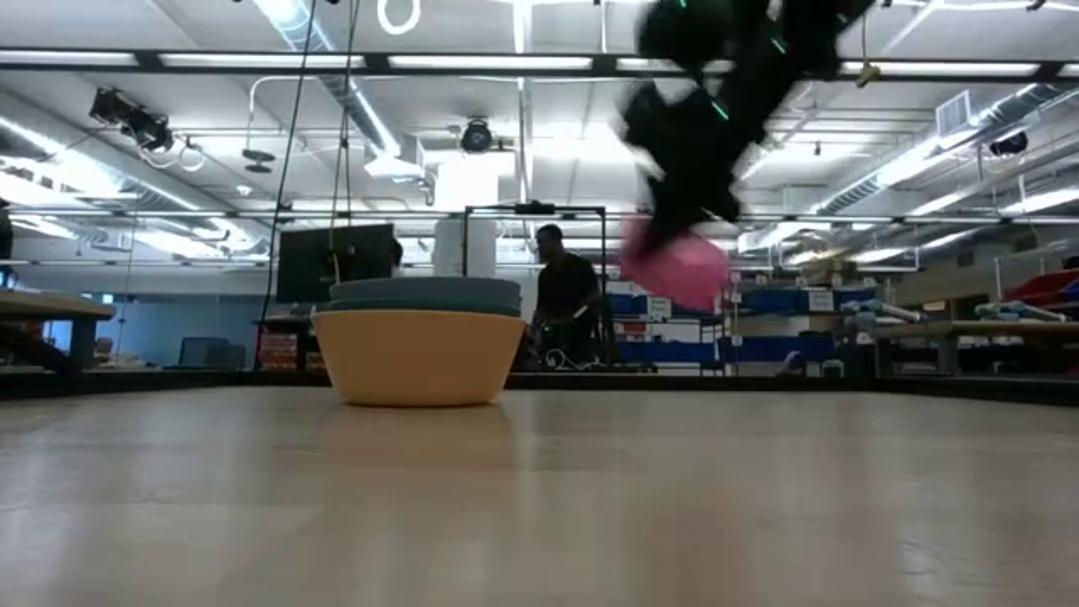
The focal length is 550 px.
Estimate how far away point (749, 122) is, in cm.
41.5
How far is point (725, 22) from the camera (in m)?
0.416
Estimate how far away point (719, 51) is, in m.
0.429
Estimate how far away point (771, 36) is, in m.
0.408
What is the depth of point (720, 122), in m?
0.422
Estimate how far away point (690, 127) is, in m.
0.441
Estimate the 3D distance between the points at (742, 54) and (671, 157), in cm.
12.6
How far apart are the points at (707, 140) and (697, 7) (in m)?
0.101
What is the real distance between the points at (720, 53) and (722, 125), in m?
0.059
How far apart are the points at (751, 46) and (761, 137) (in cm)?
6.8
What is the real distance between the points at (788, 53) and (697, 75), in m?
0.069
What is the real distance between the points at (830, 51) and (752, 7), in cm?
6.9
